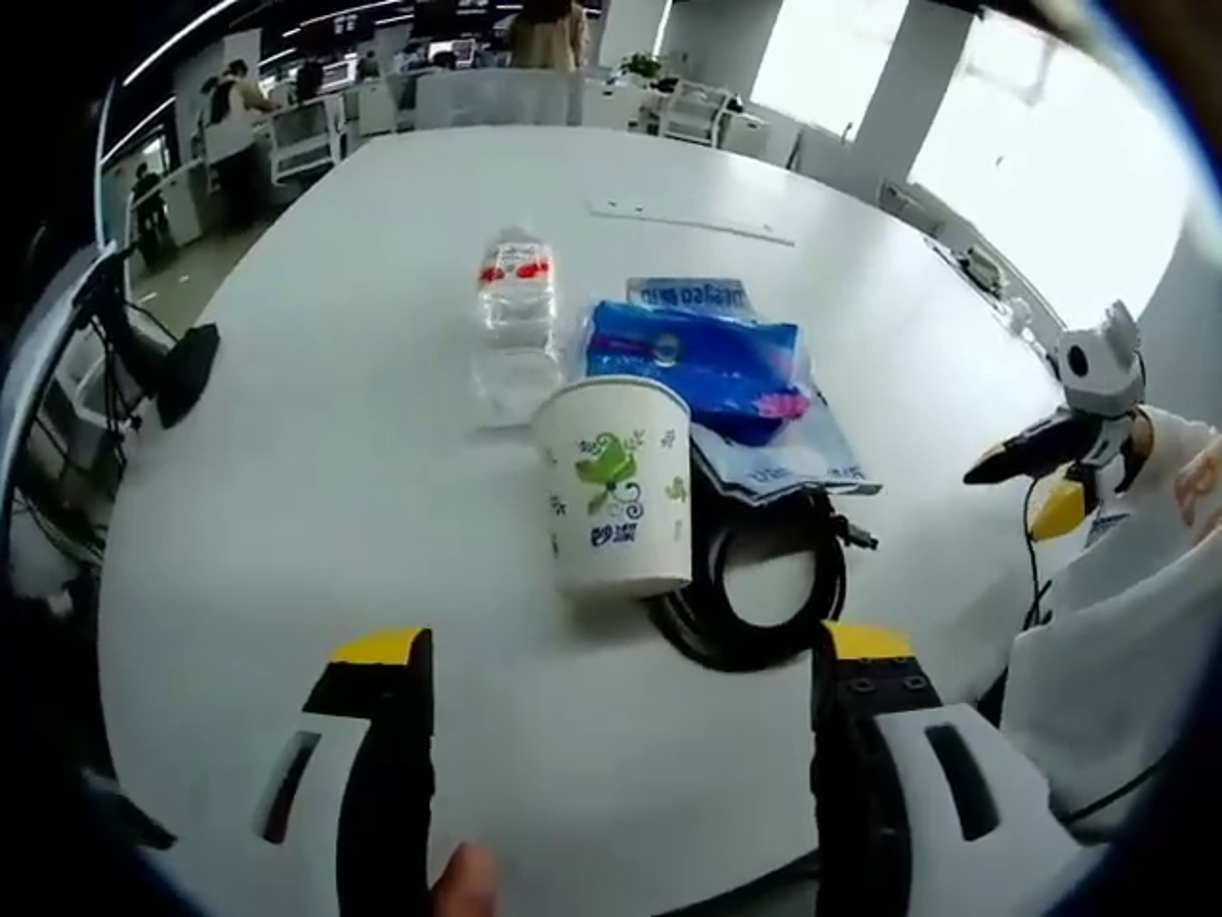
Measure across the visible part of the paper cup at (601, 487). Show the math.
Actual size ≈ 5.6 cm
Edges: (546, 489), (687, 485)
Apparent size = √((687 - 546)² + (489 - 485)²) = 141 px
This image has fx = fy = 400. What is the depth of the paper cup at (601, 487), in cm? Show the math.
Depth = focal length × actual size / apparent size = 400 × 5.6 / 141 = 15.9 cm
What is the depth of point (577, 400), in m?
0.163
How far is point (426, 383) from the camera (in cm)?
22.8
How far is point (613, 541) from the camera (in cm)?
13.9
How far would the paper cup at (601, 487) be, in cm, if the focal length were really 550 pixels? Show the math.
Depth = focal length × actual size / apparent size = 550 × 5.6 / 141 = 21.8 cm
